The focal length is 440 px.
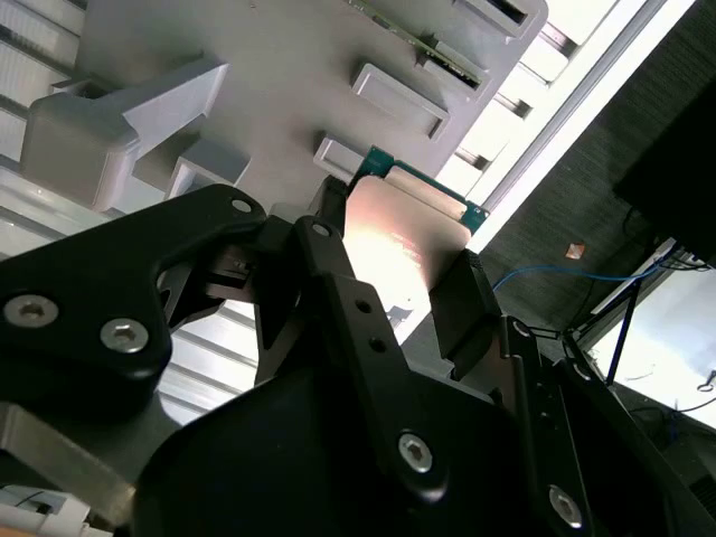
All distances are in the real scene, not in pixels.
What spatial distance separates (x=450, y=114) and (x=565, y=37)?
77 mm

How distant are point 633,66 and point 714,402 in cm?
163.9

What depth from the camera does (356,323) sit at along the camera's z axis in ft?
0.271

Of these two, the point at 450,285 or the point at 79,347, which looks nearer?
the point at 79,347

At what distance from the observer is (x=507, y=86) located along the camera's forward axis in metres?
0.261

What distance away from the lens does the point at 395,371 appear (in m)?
0.077

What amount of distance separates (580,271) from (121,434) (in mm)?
1464

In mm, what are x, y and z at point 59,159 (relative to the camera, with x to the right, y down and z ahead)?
(-93, -33, 137)

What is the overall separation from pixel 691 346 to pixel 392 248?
5.046 ft

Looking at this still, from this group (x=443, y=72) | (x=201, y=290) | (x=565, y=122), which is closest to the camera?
(x=201, y=290)

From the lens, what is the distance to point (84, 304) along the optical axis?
6.6 cm

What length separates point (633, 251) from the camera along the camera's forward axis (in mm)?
1265

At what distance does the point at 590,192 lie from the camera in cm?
120.5

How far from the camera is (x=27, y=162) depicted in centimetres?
13.8

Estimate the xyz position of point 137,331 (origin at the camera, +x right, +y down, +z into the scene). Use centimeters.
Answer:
(-3.3, 1.0, 6.6)

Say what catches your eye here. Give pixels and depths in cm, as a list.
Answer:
- cpu [407,224]: 14.6 cm
- plate [279,67]: 25.1 cm

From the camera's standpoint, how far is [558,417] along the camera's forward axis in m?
0.088

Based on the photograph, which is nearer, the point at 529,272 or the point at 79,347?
the point at 79,347
